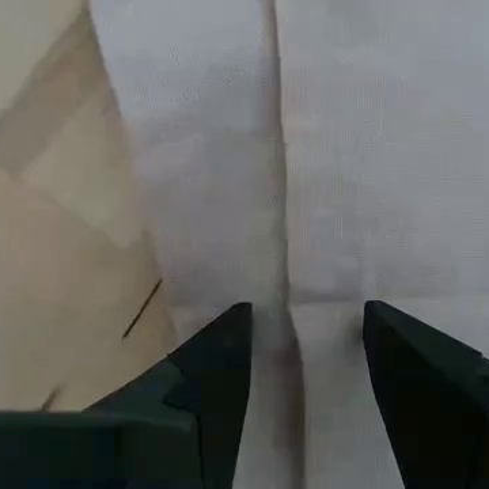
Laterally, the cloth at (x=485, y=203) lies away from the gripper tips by 4.9 cm right.
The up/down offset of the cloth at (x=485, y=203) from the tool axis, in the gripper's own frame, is 2.6 cm up.
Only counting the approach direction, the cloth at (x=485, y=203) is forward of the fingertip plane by 2.1 cm.
